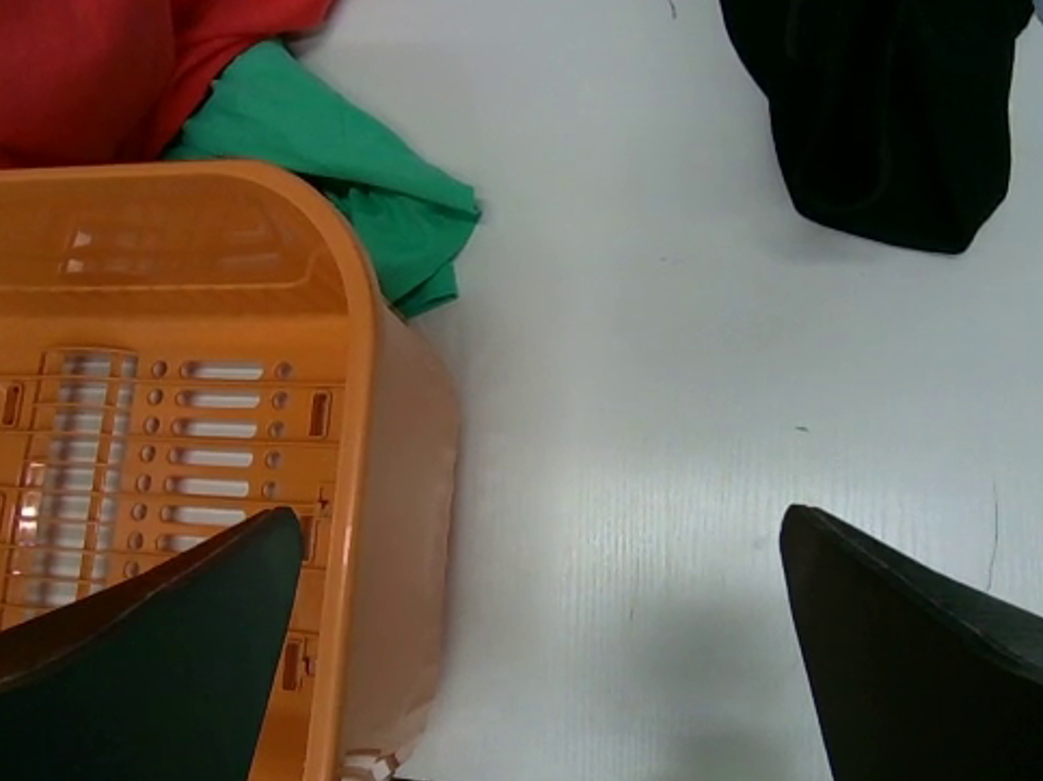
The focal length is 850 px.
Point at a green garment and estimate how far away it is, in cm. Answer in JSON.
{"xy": [271, 111], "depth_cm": 45.1}
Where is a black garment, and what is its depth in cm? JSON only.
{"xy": [875, 14], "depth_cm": 25.9}
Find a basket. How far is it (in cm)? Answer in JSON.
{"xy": [117, 359], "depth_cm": 47.2}
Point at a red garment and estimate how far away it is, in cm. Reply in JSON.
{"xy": [39, 31], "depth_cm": 34.6}
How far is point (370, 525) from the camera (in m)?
0.279
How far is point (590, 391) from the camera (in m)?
0.432
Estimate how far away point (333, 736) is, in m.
0.256
